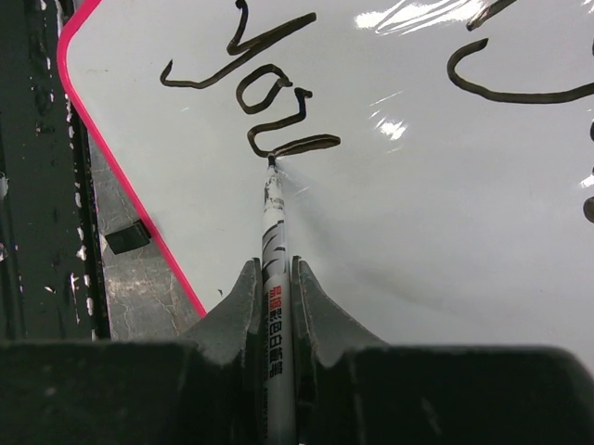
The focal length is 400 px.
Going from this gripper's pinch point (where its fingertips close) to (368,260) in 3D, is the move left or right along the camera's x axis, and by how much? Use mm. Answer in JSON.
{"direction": "right", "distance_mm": 38}

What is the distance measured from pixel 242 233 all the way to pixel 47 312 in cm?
14.1

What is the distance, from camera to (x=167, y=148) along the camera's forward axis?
0.665 ft

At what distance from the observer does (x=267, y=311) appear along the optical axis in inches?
3.81

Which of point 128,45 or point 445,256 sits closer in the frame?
point 445,256

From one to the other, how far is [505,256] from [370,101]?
7.8 cm

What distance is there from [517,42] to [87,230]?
239mm

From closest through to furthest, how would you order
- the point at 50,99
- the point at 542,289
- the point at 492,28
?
1. the point at 492,28
2. the point at 542,289
3. the point at 50,99

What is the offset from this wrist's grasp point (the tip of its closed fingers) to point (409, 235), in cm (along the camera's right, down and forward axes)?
(5.3, -1.2, 1.7)

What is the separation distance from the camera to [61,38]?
8.08 inches

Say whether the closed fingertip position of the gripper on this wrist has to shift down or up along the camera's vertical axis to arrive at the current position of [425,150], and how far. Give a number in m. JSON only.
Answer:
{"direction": "up", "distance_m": 0.044}

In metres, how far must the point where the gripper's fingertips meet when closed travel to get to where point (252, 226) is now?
0.055

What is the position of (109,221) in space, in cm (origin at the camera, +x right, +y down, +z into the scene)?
(-11.7, -0.1, 24.7)

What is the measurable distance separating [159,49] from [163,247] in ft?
0.349

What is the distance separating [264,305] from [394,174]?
0.086m

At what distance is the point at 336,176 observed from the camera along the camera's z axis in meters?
0.170

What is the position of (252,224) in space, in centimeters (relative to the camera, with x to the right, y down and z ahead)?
(-2.2, 0.1, 19.9)

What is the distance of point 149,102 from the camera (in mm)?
197

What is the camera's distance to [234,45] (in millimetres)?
168

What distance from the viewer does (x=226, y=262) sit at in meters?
0.216

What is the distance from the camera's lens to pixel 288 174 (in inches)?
7.08

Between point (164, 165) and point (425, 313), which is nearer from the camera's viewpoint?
point (425, 313)

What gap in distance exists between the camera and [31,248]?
0.237 meters

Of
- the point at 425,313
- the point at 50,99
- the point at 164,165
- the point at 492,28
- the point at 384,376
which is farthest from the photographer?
the point at 50,99

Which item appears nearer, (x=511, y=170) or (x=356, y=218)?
(x=511, y=170)

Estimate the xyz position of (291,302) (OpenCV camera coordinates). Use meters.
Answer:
(-0.001, 0.020, 0.101)
